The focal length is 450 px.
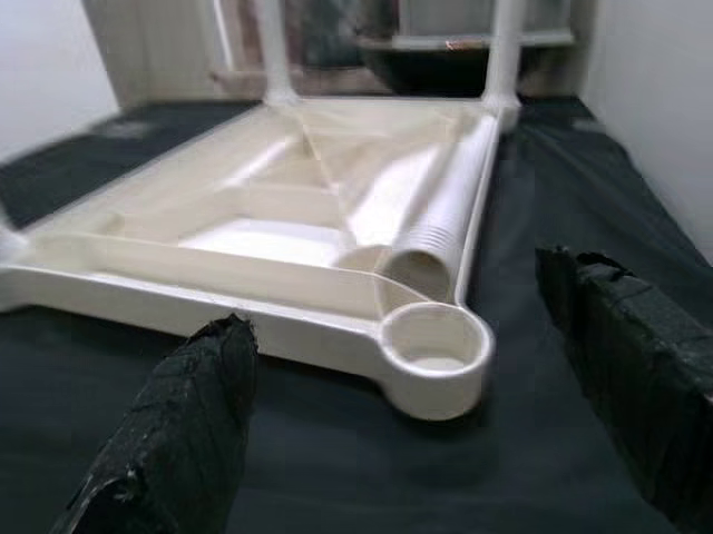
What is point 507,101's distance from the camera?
2.079 feet

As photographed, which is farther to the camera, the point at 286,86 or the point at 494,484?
the point at 286,86

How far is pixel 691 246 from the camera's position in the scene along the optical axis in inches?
13.66

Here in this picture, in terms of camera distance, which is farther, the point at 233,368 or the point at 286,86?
the point at 286,86

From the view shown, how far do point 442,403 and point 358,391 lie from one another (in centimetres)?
4.8

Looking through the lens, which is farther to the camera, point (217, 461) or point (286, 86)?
point (286, 86)

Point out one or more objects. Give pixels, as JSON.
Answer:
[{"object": "loose white leg", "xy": [441, 210]}]

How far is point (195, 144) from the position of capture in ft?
1.515

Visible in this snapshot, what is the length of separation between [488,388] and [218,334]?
0.176 metres

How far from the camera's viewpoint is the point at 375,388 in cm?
23.7

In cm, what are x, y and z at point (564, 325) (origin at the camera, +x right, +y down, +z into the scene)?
(4.3, 1.3, 9.2)

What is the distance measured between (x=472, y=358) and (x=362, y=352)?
55 millimetres

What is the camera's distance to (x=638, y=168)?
0.497 m

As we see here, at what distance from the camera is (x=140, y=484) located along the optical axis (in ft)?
0.188

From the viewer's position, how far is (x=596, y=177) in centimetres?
46.3

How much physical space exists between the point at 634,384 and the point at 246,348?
0.071 meters

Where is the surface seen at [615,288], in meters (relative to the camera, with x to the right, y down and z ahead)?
(0.047, 0.005, 0.080)

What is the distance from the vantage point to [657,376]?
0.066m
